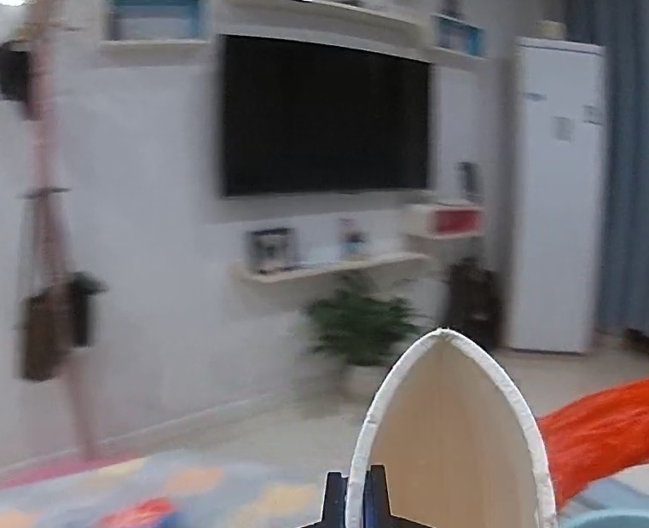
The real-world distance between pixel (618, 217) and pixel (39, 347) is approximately 9.1 ft.
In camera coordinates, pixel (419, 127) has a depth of 7.7 ft.
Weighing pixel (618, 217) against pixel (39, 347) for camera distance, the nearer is pixel (39, 347).
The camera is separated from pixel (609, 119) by 8.4 ft.
